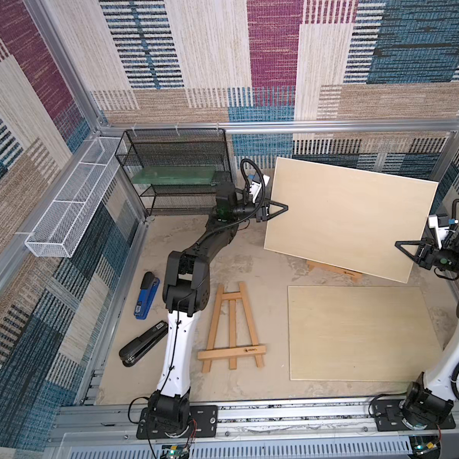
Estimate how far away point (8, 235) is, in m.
0.631
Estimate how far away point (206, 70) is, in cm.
83.0
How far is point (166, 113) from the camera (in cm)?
92.7
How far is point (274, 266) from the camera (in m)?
1.059
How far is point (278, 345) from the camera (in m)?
0.869
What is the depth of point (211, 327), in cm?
89.3
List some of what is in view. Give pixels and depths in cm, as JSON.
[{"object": "white wire mesh basket", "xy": [61, 224], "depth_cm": 73.2}, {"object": "green board on shelf", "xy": [148, 174], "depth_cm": 100.3}]
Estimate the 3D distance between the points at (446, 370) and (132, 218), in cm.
117.9
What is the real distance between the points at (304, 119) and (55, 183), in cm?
75.1
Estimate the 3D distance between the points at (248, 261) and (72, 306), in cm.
55.1
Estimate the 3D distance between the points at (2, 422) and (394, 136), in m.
1.316
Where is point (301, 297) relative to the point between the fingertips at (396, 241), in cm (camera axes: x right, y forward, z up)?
-25.8, 14.0, -18.8
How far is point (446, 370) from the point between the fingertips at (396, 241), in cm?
35.0
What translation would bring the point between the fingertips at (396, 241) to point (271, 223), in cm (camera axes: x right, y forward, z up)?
-35.9, 10.0, 5.7
